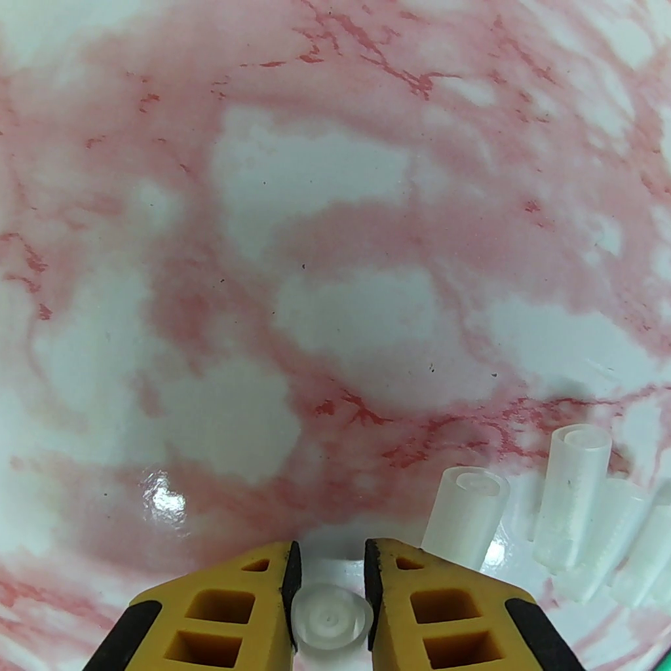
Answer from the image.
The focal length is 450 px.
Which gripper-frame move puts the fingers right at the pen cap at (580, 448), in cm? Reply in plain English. Move 6.3 centimetres right, 2.0 centimetres up and 0.3 centimetres forward.
